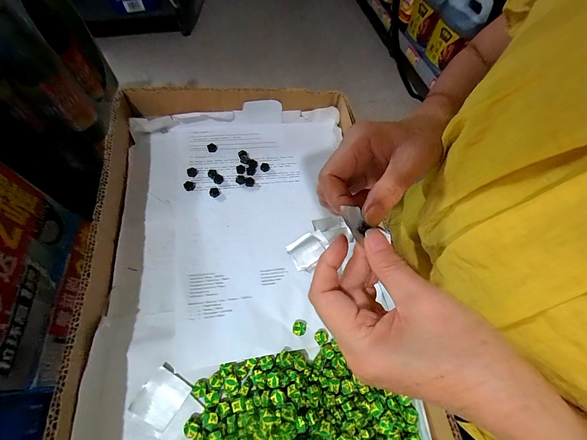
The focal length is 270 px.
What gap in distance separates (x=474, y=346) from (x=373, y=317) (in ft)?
0.155

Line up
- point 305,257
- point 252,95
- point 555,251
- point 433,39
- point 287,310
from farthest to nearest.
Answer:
point 433,39 → point 252,95 → point 305,257 → point 287,310 → point 555,251

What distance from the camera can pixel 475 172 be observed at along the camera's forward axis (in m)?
0.175

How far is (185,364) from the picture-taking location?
24.0 centimetres

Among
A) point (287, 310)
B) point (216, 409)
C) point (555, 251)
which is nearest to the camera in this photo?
point (555, 251)

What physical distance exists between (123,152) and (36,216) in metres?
0.224

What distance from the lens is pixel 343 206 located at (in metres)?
0.197

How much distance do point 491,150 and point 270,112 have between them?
0.278 metres

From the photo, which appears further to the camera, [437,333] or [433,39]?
[433,39]

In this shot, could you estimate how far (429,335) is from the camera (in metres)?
0.135

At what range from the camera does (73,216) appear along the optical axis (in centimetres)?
48.9

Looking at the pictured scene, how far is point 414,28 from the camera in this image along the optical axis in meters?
0.950

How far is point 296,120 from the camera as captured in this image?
397 mm

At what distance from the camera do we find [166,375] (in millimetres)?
233

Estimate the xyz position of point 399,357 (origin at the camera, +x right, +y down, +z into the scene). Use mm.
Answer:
(52, 68, 134)

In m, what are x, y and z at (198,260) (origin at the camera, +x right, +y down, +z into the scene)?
(-0.102, 0.044, 0.293)

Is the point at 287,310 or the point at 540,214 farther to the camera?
the point at 287,310

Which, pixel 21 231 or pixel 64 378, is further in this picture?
pixel 21 231

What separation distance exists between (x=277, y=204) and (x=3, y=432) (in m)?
0.553

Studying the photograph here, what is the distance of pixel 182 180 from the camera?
1.088 ft

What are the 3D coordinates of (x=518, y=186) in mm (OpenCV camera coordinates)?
(129, -19, 157)

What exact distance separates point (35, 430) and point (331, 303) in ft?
2.031

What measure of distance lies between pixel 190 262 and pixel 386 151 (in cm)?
22.2
